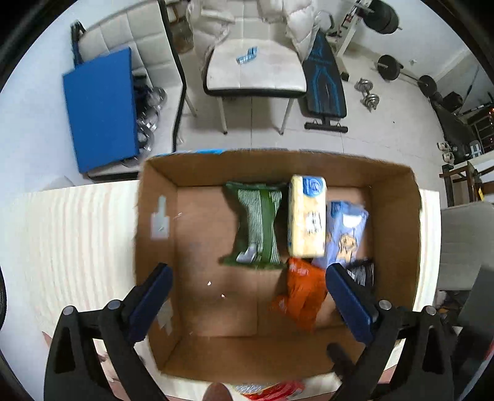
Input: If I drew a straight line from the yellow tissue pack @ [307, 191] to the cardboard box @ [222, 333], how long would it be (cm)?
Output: 23.3 cm
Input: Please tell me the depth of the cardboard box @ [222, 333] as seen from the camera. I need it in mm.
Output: 232 mm
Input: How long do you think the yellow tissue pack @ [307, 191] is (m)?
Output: 0.091 m
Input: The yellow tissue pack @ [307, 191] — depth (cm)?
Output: 20.2 cm
